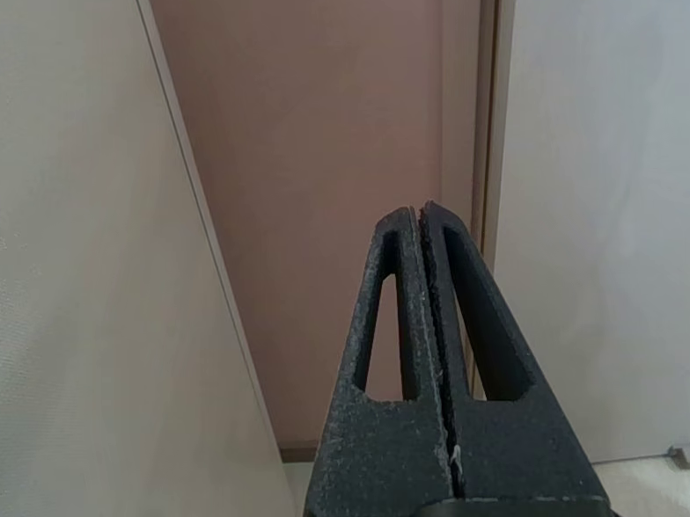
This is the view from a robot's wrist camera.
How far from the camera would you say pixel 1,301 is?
25.0 centimeters.
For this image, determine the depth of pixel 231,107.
59.4 centimeters.
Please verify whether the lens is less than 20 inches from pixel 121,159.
Yep.
